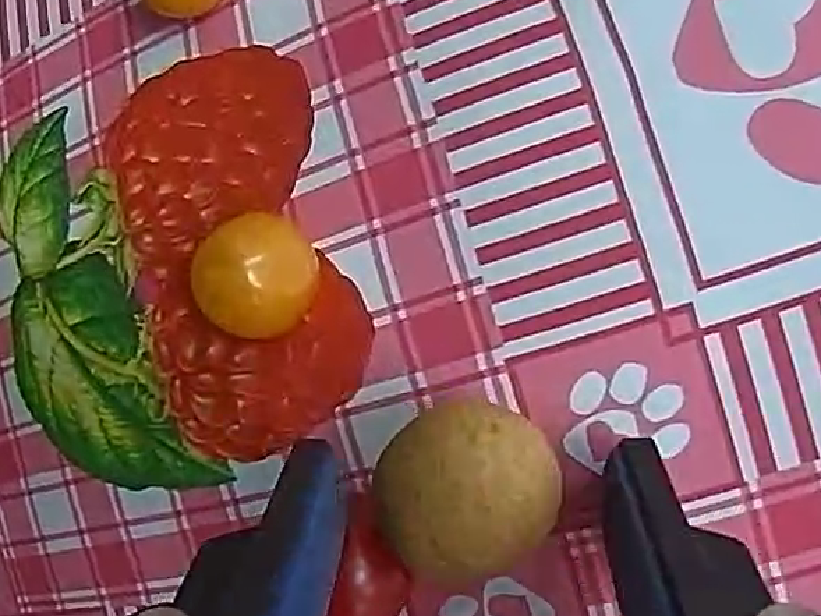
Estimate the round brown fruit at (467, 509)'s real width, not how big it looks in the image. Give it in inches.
~1.1 in
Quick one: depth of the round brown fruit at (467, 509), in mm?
~112 mm
